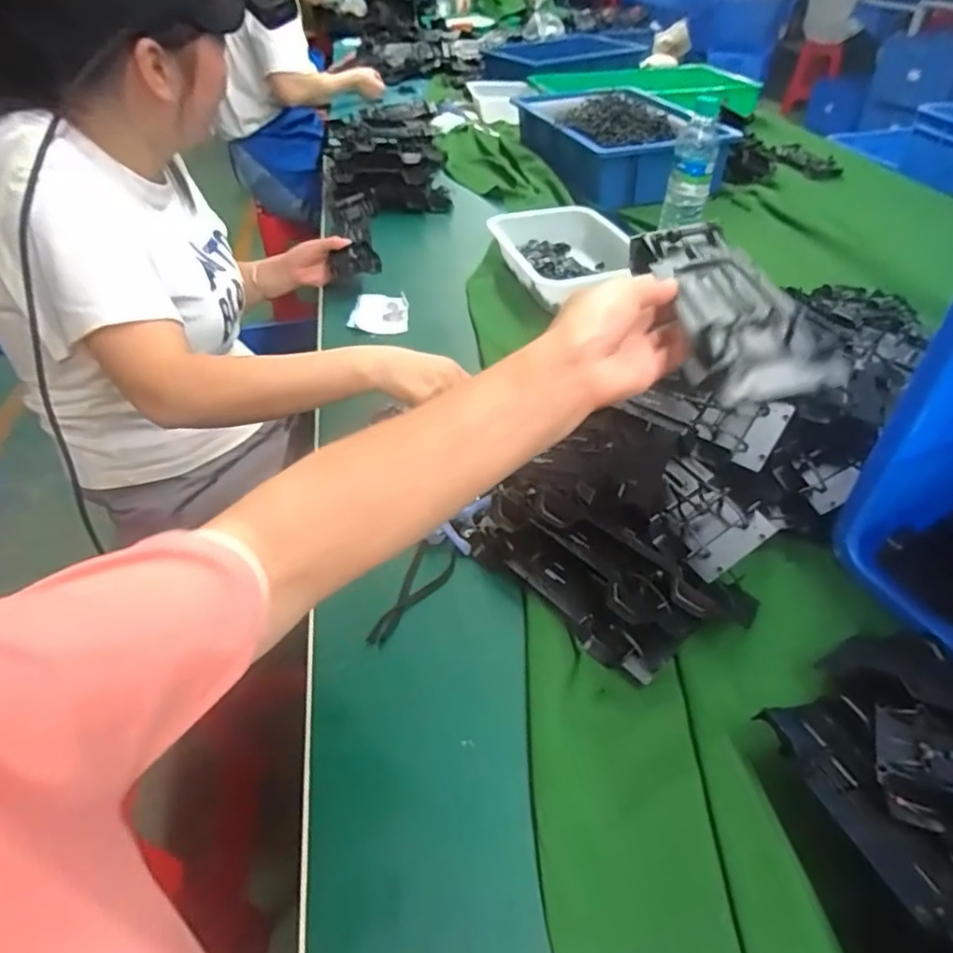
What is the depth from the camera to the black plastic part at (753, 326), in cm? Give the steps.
Edge pixels: (633, 237), (801, 396)
Actual size across the view ~ 15.4 cm
Apparent size = sqrt((801 - 633)**2 + (396 - 237)**2) = 231 px
Focal length ~ 590 px
Distance = focal length * actual size / apparent size = 590 * 15.4 / 231 = 39.3 cm
